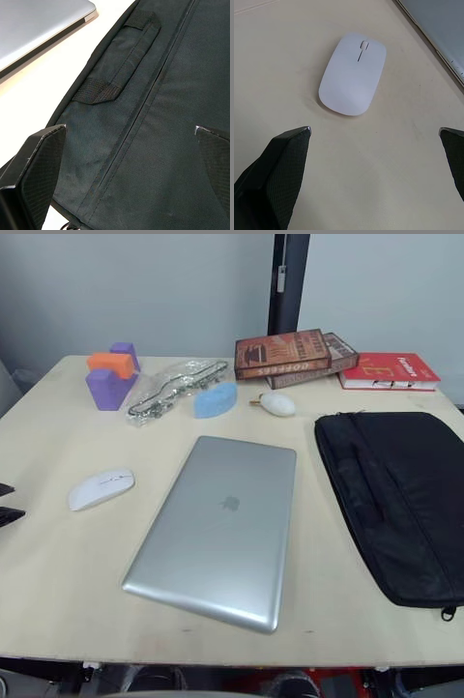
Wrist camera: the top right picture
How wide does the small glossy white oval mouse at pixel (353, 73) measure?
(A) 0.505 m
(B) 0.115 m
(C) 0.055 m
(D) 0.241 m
C
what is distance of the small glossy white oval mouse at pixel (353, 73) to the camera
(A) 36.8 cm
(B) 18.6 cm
B
